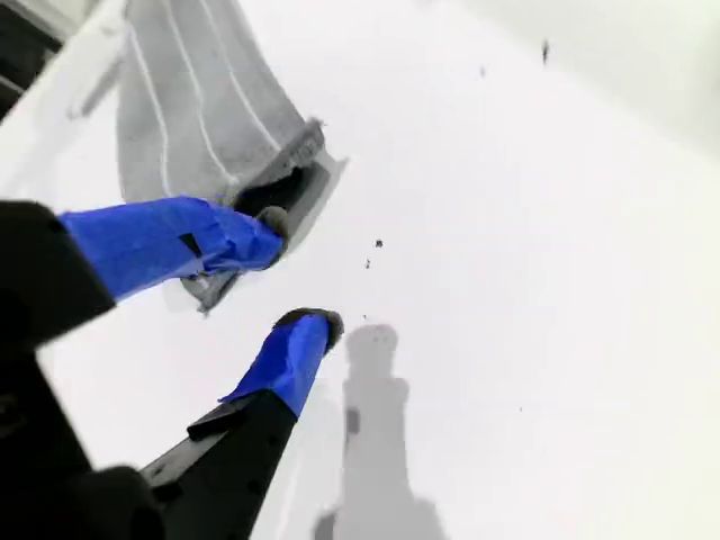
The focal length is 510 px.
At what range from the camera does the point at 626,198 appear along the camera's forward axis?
0.131 metres

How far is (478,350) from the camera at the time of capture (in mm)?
140

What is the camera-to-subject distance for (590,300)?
0.128m

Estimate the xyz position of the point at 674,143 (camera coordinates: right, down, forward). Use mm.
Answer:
(79, -32, 129)

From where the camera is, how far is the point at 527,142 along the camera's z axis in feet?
0.496

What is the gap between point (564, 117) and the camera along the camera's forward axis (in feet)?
0.482

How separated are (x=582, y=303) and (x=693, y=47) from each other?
0.240 ft

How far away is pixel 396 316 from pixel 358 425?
1.35 inches

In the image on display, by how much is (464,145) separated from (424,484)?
0.330ft

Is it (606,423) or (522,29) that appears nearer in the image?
(606,423)

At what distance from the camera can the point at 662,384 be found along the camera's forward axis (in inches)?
4.53

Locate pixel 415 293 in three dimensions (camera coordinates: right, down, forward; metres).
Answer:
(0.016, 0.007, 0.155)

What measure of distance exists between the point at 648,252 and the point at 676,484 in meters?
0.052

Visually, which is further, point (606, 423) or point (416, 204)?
point (416, 204)

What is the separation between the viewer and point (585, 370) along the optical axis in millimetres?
124

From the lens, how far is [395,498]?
13.8cm

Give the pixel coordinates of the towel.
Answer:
(203, 111)
